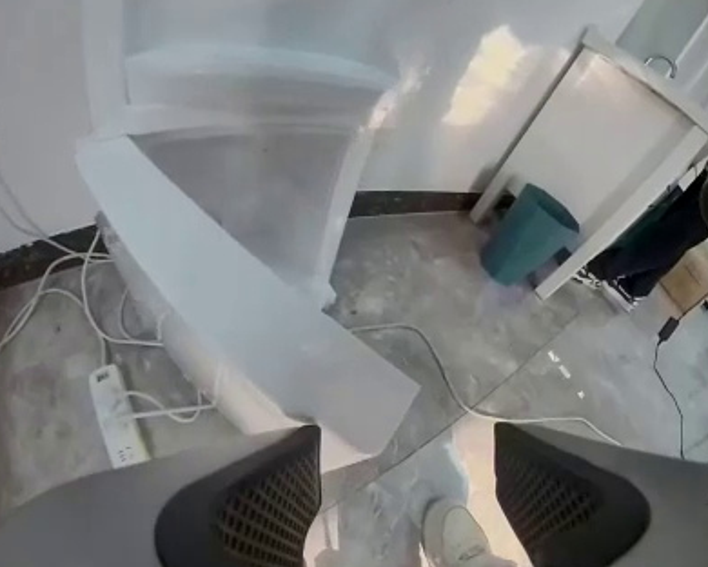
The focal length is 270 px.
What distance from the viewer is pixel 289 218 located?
47.7 centimetres

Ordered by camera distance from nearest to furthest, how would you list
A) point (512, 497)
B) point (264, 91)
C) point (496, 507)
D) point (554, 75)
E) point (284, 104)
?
point (512, 497) < point (264, 91) < point (284, 104) < point (496, 507) < point (554, 75)

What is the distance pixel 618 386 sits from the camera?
67.2 centimetres

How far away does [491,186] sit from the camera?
3.109 ft

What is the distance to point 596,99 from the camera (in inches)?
21.93

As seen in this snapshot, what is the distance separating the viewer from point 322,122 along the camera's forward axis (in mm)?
251

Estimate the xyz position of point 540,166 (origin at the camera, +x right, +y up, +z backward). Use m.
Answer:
(0.636, 0.429, -0.784)

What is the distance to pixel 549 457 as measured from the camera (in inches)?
2.12

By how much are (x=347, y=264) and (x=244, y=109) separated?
522mm

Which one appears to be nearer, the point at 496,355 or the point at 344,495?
the point at 344,495

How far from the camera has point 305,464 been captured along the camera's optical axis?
79mm

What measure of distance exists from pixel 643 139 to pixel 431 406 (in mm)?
969

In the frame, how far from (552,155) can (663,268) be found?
2.920 feet

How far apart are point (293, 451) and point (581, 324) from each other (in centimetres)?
118.8

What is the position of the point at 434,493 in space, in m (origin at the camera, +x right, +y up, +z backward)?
(0.129, -0.377, -0.397)

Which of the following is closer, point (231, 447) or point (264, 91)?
point (231, 447)

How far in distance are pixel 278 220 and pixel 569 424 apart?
0.858 metres

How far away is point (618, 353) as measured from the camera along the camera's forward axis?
2.598ft

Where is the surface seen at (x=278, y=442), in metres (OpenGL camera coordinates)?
(-0.024, -0.047, -0.075)

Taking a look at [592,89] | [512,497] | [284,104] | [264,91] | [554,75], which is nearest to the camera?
[512,497]

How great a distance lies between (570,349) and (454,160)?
2.490 ft

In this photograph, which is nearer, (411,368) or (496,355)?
(411,368)

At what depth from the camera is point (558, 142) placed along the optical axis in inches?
27.80
